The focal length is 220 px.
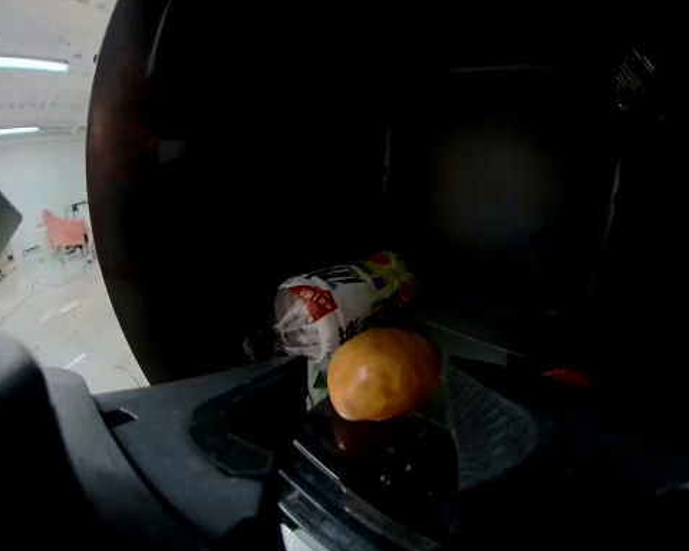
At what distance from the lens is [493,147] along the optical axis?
189 mm

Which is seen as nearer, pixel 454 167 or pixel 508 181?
pixel 508 181

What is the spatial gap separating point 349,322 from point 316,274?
0.183ft

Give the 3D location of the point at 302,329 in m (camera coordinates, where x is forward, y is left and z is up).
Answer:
(0.189, 0.037, -0.047)

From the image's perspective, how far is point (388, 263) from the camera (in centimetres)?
27.2

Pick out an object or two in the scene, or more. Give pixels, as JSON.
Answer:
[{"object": "round orange fruit", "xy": [382, 373]}]

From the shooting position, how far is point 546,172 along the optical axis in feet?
0.520

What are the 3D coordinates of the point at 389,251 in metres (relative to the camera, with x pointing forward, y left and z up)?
(0.297, -0.063, 0.033)

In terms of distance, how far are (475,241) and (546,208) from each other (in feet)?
0.300

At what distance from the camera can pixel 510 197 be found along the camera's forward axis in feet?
0.636

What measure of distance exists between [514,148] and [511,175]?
32mm

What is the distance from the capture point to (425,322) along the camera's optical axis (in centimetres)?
30.4

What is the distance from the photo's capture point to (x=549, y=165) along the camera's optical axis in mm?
154

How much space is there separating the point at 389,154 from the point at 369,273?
0.183 meters

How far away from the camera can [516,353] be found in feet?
0.714

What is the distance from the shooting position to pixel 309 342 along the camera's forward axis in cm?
19.0
